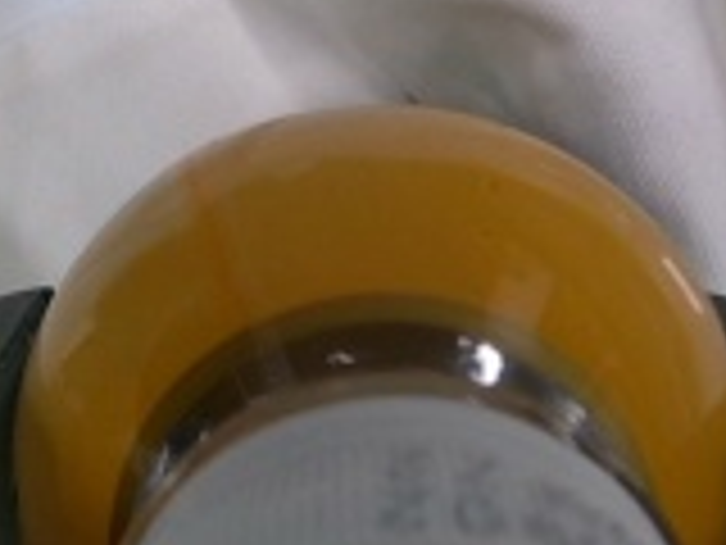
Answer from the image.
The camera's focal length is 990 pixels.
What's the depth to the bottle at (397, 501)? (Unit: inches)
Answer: 2.2
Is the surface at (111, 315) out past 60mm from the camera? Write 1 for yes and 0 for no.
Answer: 1
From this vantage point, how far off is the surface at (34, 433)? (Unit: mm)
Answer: 82
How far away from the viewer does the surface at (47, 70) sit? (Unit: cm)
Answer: 19.3
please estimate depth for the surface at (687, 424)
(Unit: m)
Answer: 0.083
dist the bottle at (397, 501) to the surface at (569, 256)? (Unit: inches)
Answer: 1.2
